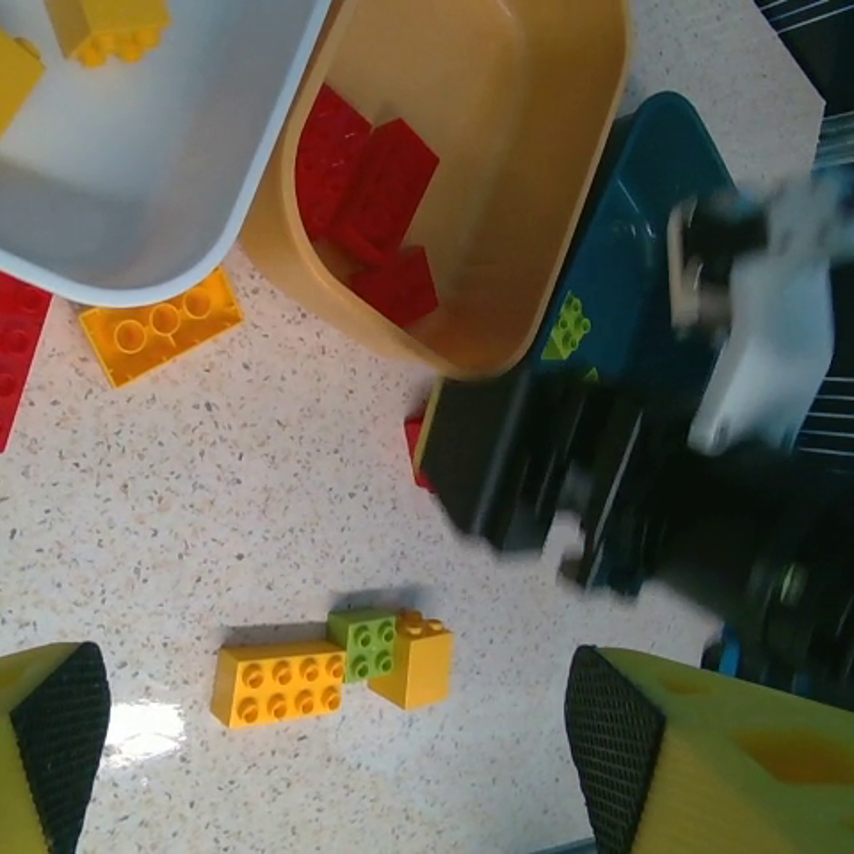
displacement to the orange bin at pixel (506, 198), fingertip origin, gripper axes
0.094 m right / 0.010 m up / 0.342 m forward
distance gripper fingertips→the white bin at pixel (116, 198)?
0.241 m
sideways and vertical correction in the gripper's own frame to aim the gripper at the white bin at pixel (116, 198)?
0.091 m left / 0.028 m up
